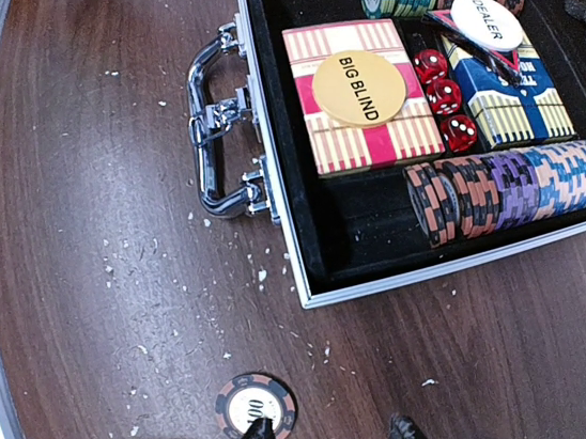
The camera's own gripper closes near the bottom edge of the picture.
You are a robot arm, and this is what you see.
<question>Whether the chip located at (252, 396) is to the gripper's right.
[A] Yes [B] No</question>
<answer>[B] No</answer>
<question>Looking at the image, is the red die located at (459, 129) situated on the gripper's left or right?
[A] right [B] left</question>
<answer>[A] right</answer>
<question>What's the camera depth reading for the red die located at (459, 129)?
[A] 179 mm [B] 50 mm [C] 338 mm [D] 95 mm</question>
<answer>[A] 179 mm</answer>
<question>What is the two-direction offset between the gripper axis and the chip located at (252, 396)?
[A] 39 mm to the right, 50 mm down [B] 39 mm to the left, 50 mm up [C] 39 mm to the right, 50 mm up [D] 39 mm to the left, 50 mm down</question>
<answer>[D] 39 mm to the left, 50 mm down</answer>
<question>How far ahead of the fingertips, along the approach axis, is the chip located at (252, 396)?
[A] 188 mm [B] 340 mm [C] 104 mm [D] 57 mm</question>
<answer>[D] 57 mm</answer>
